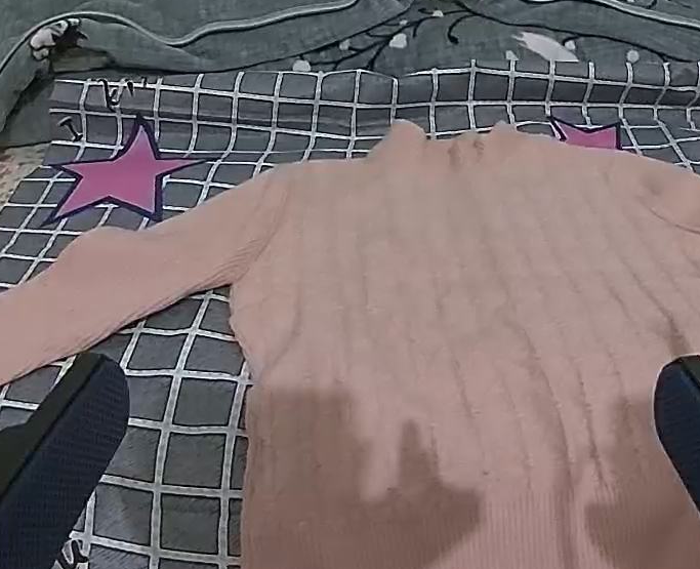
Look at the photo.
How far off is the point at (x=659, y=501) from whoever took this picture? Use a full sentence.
The z-distance from the camera to the point at (x=659, y=501) is 29.4 cm.

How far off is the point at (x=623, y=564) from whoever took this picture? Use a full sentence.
The z-distance from the camera to the point at (x=623, y=564) is 28.1 cm.

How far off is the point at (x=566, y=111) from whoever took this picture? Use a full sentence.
The z-distance from the camera to the point at (x=566, y=111) is 63.4 cm.

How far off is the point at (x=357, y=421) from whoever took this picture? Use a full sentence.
The z-distance from the camera to the point at (x=357, y=421) is 34.8 cm.

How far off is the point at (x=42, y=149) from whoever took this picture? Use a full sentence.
The z-distance from the camera to the point at (x=42, y=149) is 66.2 cm.

